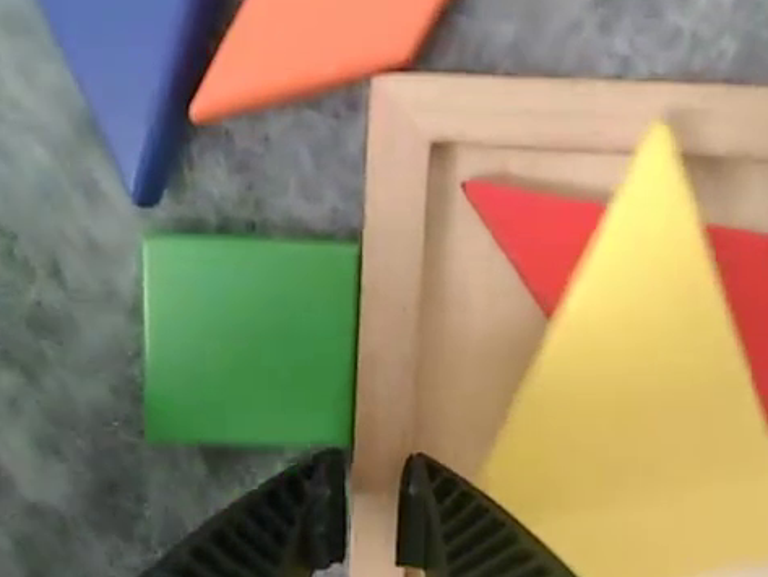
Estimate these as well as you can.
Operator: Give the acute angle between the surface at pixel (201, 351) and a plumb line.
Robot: 89 degrees
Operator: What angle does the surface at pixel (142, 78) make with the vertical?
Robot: 84 degrees
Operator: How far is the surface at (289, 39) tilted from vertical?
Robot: 88 degrees
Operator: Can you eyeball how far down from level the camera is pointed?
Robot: 81 degrees
